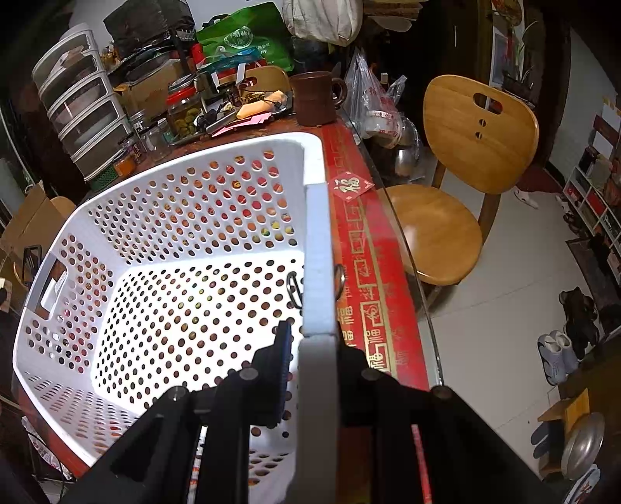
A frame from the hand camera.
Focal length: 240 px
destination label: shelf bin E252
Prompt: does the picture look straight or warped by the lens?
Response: warped, like a wide-angle lens

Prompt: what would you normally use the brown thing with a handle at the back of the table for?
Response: drinking hot drinks

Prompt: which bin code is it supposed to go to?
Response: it should go to bin E252.

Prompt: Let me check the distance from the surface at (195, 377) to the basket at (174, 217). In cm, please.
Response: 15.8 centimeters

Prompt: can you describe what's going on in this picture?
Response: a gripper is reaching over the side of a white plastic basket full of holes, which sits on a cluttered table with a red and gold covering. jars, bags and a brown mug are crowded at the back, with stacked drawers to the left. a wooden chair stands on the pale tiled floor to the right, with shoes and a shelf further over.

